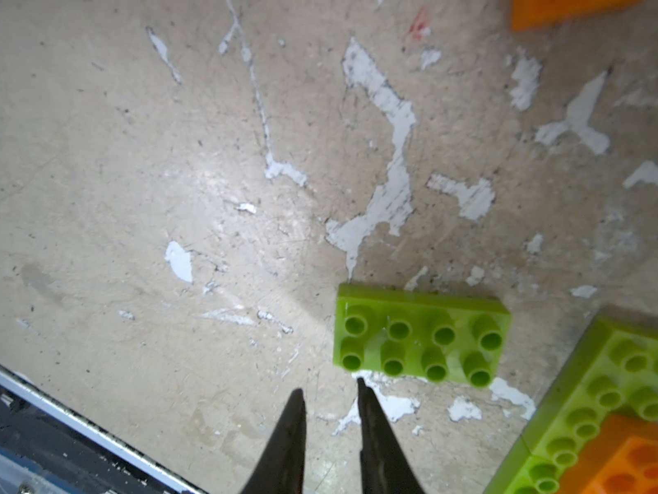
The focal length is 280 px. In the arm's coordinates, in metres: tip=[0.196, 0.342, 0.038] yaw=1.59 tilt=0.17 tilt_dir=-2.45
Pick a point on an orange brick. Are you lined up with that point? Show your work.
Orange brick: at (642, 457)
Spot straight below the gripper: (336, 365)
Error right in the picture ≈ 0.114 m
Error up in the picture ≈ -0.020 m
Picture right, in the arm's axes = (cos(yaw), sin(yaw)) = (cos(1.59), sin(1.59)) = (-0.019, 1.000)
Picture up, in the arm's axes = (-sin(yaw), cos(yaw)) = (-1.000, -0.019)
Move = error right × picture right + error up × picture up = 0.114 × (-0.019, 1.000) + (-0.020) × (-1.000, -0.019) = (0.018, 0.114) m
Target = tip + move = (0.196, 0.342) + (0.018, 0.114) = (0.214, 0.456) m
Distance to move = √(0.018² + 0.114²) = 0.115 m
Lined up (within 0.02 m)? 0.115 ≥ 0.02, so no
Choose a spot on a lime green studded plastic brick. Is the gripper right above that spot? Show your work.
Lime green studded plastic brick: at (434, 336)
Spot straight below the gripper: (336, 365)
Error right in the picture ≈ 0.036 m
Error up in the picture ≈ 0.018 m
Picture right, in the arm's axes = (cos(yaw), sin(yaw)) = (cos(1.59), sin(1.59)) = (-0.019, 1.000)
Picture up, in the arm's axes = (-sin(yaw), cos(yaw)) = (-1.000, -0.019)
Move = error right × picture right + error up × picture up = 0.036 × (-0.019, 1.000) + 0.018 × (-1.000, -0.019) = (-0.019, 0.036) m
Target = tip + move = (0.196, 0.342) + (-0.019, 0.036) = (0.177, 0.378) m
Distance to move = √((-0.019)² + 0.036²) = 0.041 m
Lined up (within 0.02 m)? 0.041 ≥ 0.02, so no
